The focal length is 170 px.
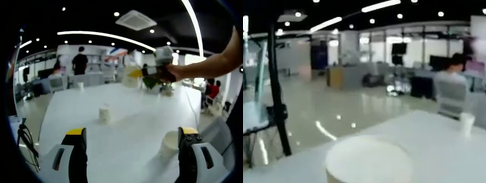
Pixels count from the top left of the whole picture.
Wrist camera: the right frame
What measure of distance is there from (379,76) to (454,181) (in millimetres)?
5268

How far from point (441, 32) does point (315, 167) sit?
569.7 centimetres

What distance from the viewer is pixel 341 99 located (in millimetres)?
4441

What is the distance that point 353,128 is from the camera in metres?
2.79

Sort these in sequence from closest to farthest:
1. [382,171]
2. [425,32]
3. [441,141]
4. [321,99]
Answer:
[382,171]
[441,141]
[321,99]
[425,32]

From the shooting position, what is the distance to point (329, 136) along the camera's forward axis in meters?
2.52

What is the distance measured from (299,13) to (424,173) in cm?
552.6

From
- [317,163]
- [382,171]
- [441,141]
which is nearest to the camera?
[382,171]

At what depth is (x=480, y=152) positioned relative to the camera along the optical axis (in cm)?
52.1

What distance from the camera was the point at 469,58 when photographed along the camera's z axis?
241.0 centimetres

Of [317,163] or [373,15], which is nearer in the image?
[317,163]

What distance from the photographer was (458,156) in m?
0.52

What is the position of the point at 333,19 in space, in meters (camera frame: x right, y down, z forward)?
(-1.033, -2.480, 5.410)

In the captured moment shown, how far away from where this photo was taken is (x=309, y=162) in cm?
51.2

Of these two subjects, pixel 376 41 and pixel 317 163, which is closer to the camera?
pixel 317 163

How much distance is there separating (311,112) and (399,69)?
3.13m

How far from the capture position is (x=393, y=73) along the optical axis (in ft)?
18.02

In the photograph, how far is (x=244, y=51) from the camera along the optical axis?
4824 millimetres

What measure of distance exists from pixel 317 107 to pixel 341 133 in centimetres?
152.7

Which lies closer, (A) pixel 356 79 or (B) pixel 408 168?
(B) pixel 408 168

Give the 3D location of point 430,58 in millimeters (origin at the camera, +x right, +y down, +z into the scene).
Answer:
(1945, -1034, 4767)

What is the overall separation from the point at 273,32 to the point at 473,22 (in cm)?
506.0

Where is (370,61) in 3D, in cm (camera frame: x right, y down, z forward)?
(20.8, -99.1, 553.3)
